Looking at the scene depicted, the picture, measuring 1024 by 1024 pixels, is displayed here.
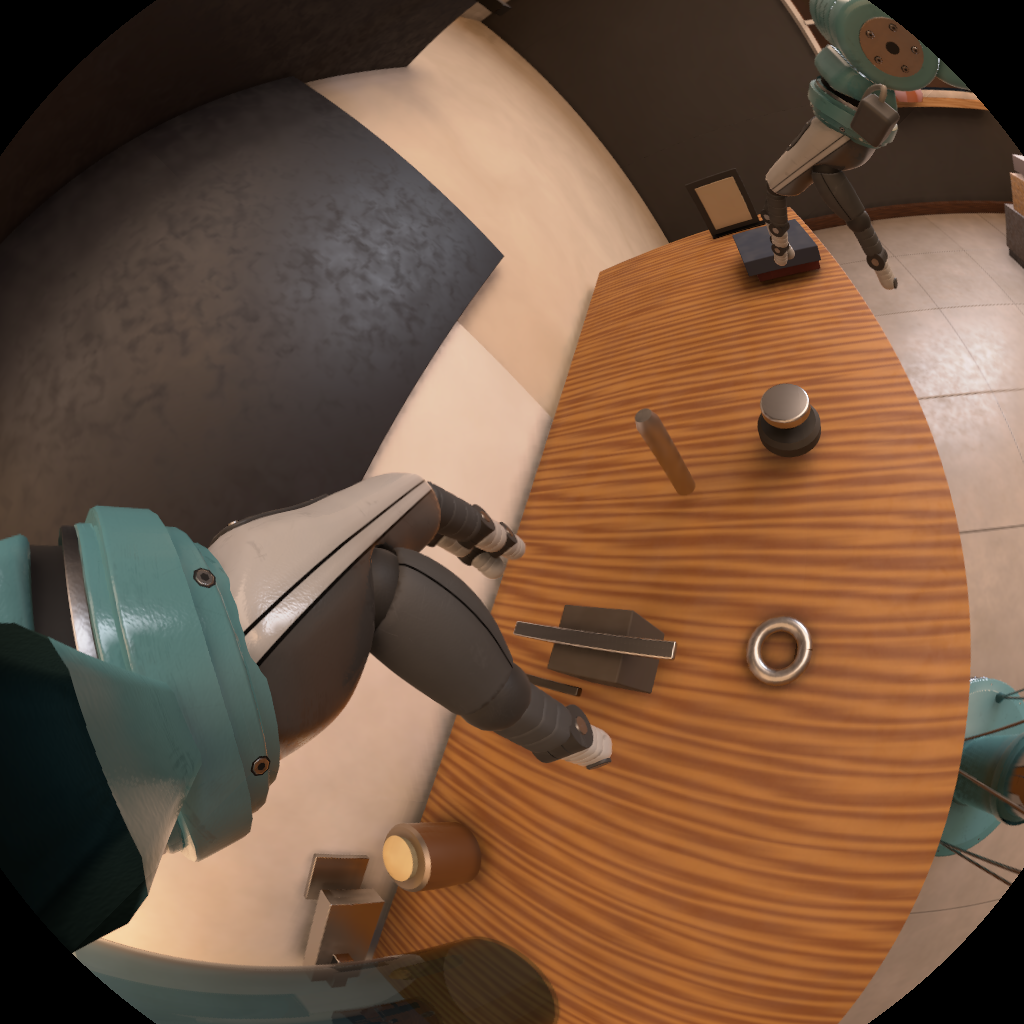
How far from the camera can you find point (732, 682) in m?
0.33

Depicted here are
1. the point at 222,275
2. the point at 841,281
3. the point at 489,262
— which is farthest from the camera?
the point at 489,262

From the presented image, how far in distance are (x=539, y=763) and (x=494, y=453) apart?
531mm

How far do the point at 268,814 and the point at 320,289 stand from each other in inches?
30.40

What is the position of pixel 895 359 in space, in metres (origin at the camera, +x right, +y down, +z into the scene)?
(0.579, -0.230, 0.318)

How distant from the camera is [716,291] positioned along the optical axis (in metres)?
0.66

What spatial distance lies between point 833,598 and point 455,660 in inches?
16.74

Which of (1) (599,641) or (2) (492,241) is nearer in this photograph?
(1) (599,641)

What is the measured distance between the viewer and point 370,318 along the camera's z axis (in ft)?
1.68

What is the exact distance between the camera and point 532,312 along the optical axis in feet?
2.88

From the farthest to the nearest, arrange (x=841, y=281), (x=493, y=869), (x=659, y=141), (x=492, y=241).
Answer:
1. (x=659, y=141)
2. (x=492, y=241)
3. (x=841, y=281)
4. (x=493, y=869)

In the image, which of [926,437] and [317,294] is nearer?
[926,437]

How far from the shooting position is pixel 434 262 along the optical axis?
1.988ft

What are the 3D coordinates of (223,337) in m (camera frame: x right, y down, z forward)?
(-0.373, -0.226, 0.348)

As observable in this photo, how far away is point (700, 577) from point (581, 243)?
1.30 meters

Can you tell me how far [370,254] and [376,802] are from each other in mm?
909

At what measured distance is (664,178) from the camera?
1821mm

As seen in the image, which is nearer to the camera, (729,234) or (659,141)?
(729,234)

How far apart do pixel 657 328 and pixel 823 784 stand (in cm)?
85.8

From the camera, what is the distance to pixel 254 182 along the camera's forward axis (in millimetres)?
335

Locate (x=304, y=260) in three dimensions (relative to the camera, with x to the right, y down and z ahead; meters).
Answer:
(-0.317, -0.384, 0.423)

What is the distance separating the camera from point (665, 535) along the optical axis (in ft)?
1.61

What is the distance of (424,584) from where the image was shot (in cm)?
8.3
